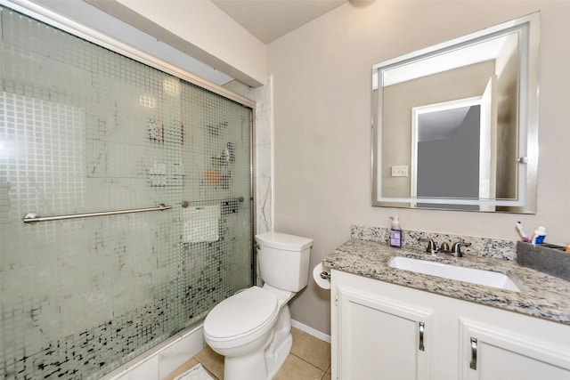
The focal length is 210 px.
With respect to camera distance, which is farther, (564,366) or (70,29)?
(70,29)

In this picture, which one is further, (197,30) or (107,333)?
(197,30)

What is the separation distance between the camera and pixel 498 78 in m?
1.00

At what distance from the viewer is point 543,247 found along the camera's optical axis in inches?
33.1

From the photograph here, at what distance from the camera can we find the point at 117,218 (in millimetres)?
1144

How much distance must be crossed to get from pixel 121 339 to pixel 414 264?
1630 millimetres

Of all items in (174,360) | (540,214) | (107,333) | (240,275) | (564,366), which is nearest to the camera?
(564,366)

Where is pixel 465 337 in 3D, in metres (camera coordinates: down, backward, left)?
(0.51, -0.72, -0.63)

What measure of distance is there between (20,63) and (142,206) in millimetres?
774

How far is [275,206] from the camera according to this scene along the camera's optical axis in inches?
69.8

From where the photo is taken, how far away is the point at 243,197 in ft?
6.00

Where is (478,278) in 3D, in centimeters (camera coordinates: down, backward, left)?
(40, -93, -87)

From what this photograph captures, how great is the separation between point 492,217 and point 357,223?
25.5 inches

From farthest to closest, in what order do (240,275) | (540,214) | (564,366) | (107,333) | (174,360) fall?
(240,275) > (174,360) > (107,333) > (540,214) > (564,366)

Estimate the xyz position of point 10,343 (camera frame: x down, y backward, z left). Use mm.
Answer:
(635, -863, 1138)

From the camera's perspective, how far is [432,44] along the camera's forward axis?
3.74ft

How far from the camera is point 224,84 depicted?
78.9 inches

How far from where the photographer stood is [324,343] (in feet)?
4.96

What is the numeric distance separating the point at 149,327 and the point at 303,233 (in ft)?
3.73

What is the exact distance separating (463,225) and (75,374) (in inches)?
81.4

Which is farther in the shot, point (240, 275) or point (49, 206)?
point (240, 275)

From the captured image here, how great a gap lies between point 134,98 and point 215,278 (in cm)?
133

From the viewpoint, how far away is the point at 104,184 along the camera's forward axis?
1.10 m
